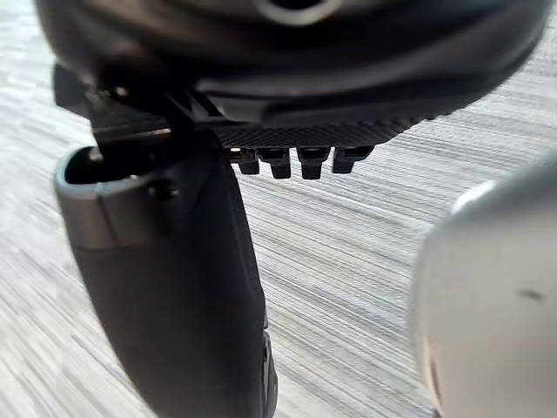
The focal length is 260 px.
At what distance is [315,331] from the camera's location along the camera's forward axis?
58.0 centimetres

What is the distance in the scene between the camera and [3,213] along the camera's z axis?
41.86 inches

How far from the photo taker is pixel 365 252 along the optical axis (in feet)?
1.855

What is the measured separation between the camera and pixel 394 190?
1.842ft

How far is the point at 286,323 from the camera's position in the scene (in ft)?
1.985

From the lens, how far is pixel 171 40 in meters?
0.043

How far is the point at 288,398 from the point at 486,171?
24.73 inches

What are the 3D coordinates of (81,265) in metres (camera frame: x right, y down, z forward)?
(-0.033, 0.008, 0.042)

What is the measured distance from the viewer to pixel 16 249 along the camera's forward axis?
3.288 feet

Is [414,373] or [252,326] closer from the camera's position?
[252,326]

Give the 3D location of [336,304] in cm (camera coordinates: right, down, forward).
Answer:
(11.4, 20.0, 57.3)

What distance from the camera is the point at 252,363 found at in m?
0.062

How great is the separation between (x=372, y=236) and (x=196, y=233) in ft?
1.832

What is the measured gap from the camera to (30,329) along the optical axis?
3.024 ft

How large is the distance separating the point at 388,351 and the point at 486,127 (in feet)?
1.592

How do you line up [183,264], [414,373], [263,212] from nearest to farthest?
[183,264] < [414,373] < [263,212]

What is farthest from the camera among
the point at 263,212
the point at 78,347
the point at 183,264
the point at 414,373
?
the point at 78,347

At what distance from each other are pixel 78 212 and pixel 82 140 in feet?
3.783

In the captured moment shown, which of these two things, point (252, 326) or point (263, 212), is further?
point (263, 212)

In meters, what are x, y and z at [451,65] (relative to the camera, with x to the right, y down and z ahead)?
(0.030, -0.027, 0.047)

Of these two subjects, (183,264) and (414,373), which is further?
(414,373)

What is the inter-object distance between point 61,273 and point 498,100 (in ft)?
4.323

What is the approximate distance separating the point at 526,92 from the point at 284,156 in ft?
2.077
